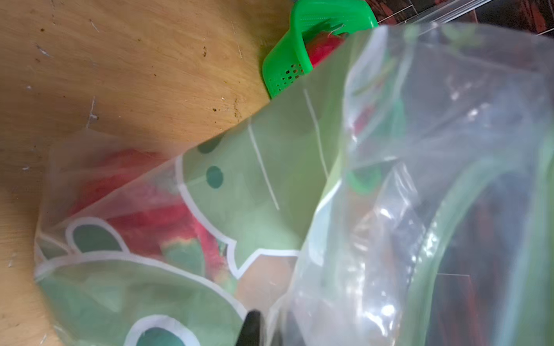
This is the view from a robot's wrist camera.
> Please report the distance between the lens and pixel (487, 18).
The camera is 61.9 cm from pixel (487, 18).
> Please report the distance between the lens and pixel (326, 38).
The camera is 41.2 cm from pixel (326, 38).
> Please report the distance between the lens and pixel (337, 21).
The camera is 46.5 cm from pixel (337, 21).
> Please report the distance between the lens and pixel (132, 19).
The camera is 26.1 cm from pixel (132, 19).
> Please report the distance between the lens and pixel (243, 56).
The camera is 37.8 cm from pixel (243, 56).
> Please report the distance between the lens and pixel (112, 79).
The camera is 23.6 cm from pixel (112, 79).
